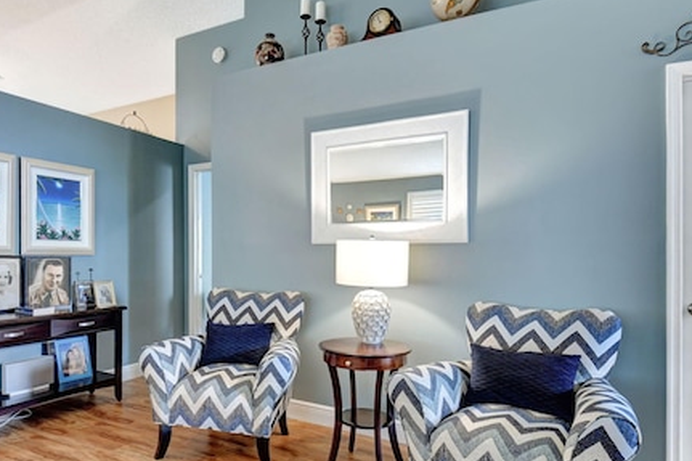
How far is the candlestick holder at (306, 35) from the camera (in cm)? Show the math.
Endpoints: (305, 15), (306, 54)
Real size ≈ 29.9 cm
Apparent size = √((306 − 305)² + (54 − 15)²) = 39 px
Focal length ≈ 510 px
Depth = focal length × real size ÷ apparent size = 510 × 29.9 ÷ 39 = 391.0 cm
